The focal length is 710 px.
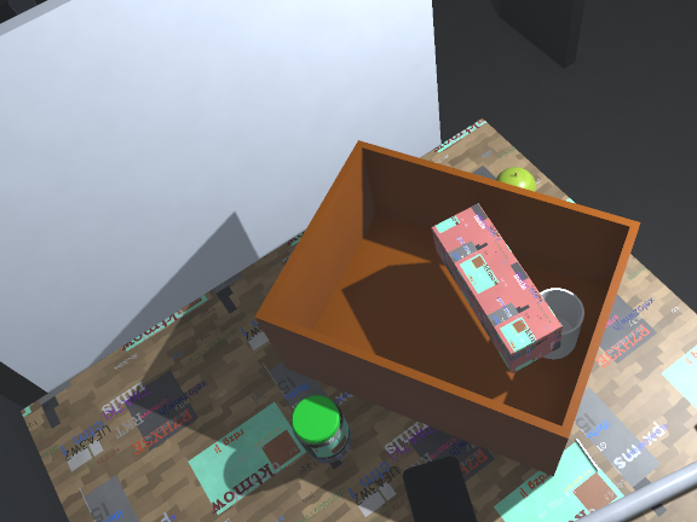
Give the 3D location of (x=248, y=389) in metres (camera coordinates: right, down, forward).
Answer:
(-0.142, 0.185, 1.030)

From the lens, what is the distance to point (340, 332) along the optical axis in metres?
1.049

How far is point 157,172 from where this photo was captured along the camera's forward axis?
1.096 m

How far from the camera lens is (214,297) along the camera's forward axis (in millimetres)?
1117

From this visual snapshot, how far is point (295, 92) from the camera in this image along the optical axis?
1139mm

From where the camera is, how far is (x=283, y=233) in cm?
138.5

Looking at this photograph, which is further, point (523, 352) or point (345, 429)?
point (345, 429)

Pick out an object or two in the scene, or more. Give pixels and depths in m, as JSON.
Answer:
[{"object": "jar", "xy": [321, 429], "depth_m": 0.878}, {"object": "hammer", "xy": [651, 496], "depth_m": 0.846}, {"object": "box", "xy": [497, 288], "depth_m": 0.875}]

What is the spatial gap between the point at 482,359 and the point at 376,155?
325 mm

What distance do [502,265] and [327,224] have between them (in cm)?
24.9

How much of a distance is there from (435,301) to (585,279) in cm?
22.3

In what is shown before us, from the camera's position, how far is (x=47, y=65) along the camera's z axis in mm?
880

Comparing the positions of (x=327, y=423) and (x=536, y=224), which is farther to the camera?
(x=536, y=224)

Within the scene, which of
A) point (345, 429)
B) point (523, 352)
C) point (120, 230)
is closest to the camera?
point (523, 352)

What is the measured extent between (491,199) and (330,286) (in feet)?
0.901

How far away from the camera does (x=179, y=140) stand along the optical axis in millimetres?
1076

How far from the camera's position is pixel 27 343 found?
1.200 metres

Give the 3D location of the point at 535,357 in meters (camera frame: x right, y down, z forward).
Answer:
(0.236, 0.122, 0.883)
